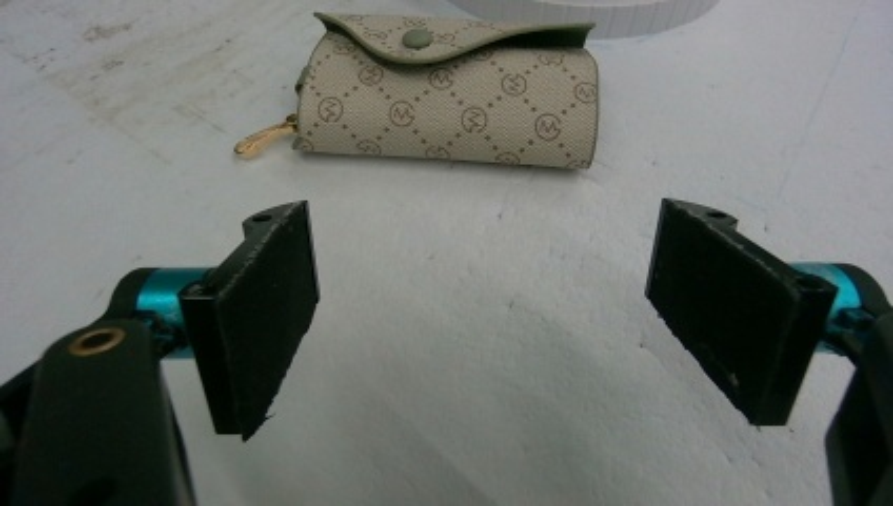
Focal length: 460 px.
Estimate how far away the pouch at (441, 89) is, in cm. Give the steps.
True size ≈ 10.0 cm
Opposite edges: (297, 85), (596, 95)
Size in the image = sqrt((596 - 297)^2 + (95 - 85)^2) = 299 px
Distance from the camera = focal length * true size / size in the image = 460 * 10.0 / 299 = 15.4 cm
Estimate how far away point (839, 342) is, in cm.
7.3
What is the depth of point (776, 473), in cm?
10.7
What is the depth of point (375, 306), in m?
0.134
